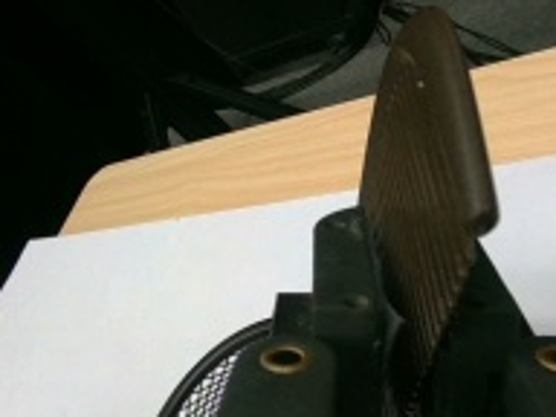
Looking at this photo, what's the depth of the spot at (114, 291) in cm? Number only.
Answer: 44.7
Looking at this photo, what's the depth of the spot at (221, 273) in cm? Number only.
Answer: 38.4
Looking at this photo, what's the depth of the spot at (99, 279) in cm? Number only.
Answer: 46.8
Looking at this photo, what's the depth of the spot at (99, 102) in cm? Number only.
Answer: 157.3
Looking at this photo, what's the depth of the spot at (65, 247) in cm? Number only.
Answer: 53.1
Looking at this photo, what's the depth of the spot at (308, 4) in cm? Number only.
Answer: 160.8
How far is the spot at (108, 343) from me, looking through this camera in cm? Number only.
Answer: 41.4
